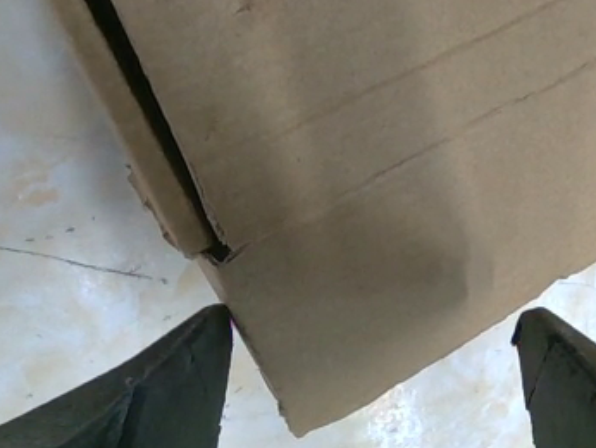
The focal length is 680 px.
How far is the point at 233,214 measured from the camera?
0.12 m

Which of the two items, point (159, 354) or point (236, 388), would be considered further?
point (236, 388)

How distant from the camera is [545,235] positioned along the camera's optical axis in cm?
15.7

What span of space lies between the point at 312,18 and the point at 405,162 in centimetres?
3.5

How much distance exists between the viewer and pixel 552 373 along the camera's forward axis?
11.9cm

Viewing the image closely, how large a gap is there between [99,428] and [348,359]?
7.0 centimetres

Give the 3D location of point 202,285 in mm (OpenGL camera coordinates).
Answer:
(-27, -18, -198)

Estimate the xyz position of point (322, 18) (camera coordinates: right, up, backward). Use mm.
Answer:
(4, 35, -116)

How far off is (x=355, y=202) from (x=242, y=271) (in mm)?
26

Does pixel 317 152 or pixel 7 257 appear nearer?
pixel 317 152

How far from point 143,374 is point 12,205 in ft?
0.27

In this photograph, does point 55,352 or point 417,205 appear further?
point 55,352

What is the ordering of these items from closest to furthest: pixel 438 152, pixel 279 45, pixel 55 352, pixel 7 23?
pixel 279 45, pixel 438 152, pixel 7 23, pixel 55 352

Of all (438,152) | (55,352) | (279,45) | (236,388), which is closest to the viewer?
(279,45)

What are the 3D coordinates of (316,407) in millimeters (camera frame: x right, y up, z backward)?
(4, -41, -149)

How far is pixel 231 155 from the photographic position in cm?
11.9

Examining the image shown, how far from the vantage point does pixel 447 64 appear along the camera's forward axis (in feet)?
0.42

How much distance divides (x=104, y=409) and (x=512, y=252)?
9.9cm

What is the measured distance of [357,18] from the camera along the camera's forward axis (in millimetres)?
118

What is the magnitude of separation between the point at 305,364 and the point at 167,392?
4.1 centimetres

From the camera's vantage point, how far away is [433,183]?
0.451 ft

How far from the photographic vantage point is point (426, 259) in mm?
145

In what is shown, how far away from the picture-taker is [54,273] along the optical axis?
180mm
